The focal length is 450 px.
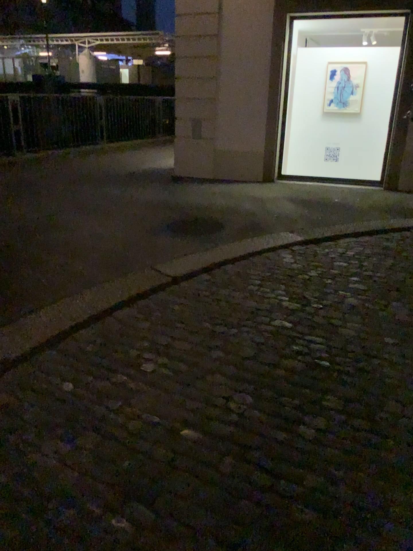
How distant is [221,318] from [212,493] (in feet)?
4.49

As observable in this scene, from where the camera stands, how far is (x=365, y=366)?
233 centimetres

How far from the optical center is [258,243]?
4195 millimetres

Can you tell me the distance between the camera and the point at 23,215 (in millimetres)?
4738

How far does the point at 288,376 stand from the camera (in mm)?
2279

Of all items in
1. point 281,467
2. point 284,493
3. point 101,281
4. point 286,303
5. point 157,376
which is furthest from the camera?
point 101,281

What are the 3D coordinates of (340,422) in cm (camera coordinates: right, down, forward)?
(57, 65, 194)

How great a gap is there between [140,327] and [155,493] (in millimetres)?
1278

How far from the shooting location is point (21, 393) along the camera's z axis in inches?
86.5

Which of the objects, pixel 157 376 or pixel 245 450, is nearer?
pixel 245 450

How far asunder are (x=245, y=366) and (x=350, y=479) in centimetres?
85

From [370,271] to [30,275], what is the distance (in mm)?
2583

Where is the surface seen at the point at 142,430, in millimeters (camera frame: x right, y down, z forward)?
(-270, 683, 1929)

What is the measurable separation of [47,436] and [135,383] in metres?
0.49

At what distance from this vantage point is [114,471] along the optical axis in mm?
1713

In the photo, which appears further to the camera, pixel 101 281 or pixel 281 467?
pixel 101 281

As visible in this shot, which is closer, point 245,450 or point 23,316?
point 245,450

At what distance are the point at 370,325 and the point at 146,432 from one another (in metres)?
1.52

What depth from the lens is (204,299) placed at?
124 inches

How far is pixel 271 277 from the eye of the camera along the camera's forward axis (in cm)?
348

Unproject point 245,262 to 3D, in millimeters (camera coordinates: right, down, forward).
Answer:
(329, -57, 3781)

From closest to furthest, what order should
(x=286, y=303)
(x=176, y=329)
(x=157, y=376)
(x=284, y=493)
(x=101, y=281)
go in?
(x=284, y=493)
(x=157, y=376)
(x=176, y=329)
(x=286, y=303)
(x=101, y=281)

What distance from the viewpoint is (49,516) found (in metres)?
1.53
